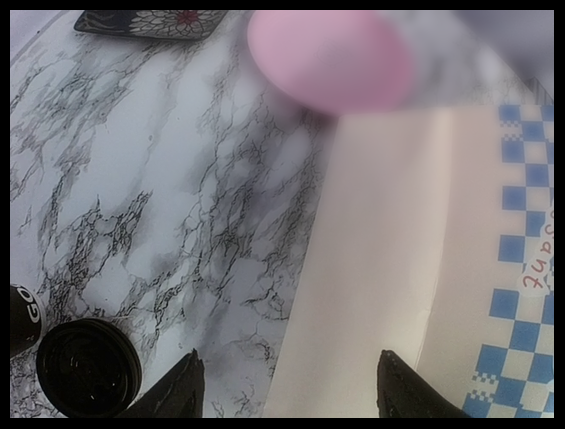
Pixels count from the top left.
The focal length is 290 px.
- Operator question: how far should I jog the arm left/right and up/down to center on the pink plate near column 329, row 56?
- Right 1.8 inches, up 5.4 inches.
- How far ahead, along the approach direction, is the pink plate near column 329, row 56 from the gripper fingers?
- 11.2 inches.
